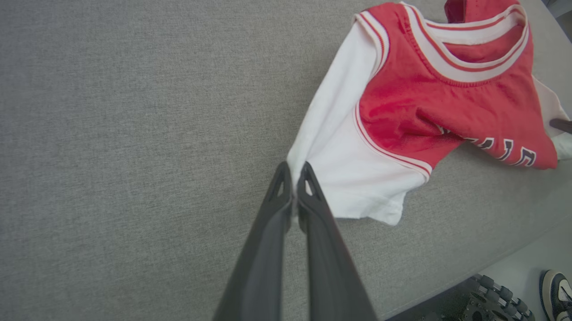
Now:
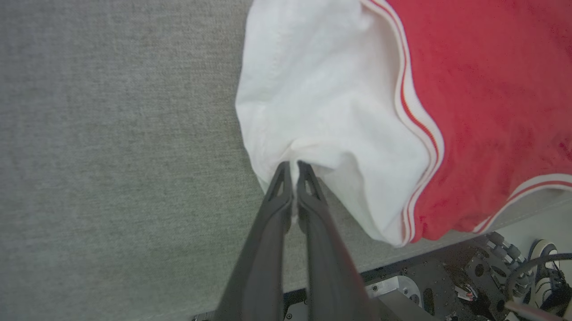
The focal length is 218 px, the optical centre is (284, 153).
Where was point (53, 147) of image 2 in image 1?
[93, 282]
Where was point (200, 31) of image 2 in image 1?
[187, 191]
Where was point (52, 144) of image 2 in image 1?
[93, 279]
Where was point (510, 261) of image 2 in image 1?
[504, 304]
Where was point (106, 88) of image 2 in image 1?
[128, 237]
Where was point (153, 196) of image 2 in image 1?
[159, 307]
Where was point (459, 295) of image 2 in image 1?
out of view
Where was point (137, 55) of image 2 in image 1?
[147, 214]
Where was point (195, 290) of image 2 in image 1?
out of view
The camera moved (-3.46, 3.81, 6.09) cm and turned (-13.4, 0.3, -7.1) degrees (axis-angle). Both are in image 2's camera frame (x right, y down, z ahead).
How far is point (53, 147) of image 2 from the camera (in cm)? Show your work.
Match in image 1: (93, 282)
Lens distortion: too large to triangulate
Depth by eye ≈ 9.0 cm
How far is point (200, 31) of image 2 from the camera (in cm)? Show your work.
Match in image 1: (187, 191)
Lens distortion: small
With the camera's turn undone = (187, 191) rotated by (13.4, -0.3, 7.1) degrees = (186, 128)
Shift in y = 128 - 31 = 97 px
Pixels from centre = 128 - 153 = -25 px
Depth = (focal length * move down - pixels from centre * move ahead) / shift = (218 * 3.81 - (-25) * 6.09) / 97 = (830.58 - (-152.25)) / 97 = 982.83 / 97 = 10.1 cm
